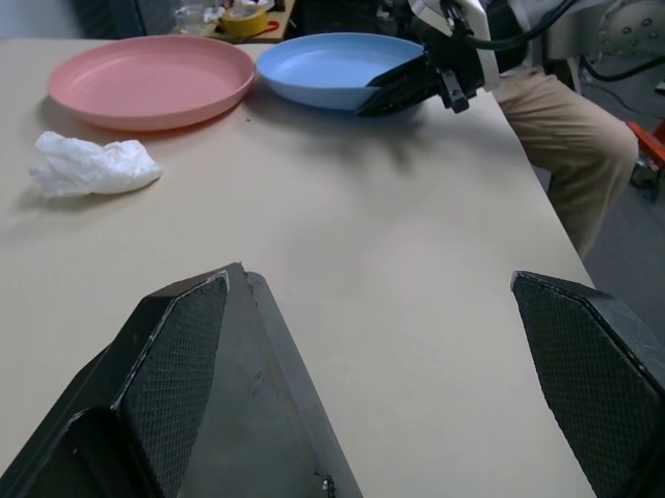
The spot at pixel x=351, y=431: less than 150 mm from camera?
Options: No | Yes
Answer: No
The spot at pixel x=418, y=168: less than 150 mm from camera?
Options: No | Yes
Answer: No
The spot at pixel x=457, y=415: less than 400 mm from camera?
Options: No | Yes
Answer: Yes
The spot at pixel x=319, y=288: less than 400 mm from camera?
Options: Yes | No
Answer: Yes
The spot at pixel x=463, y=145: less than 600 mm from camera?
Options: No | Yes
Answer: Yes
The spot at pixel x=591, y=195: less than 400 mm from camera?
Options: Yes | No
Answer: No
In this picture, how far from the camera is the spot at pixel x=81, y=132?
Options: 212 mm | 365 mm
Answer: 365 mm
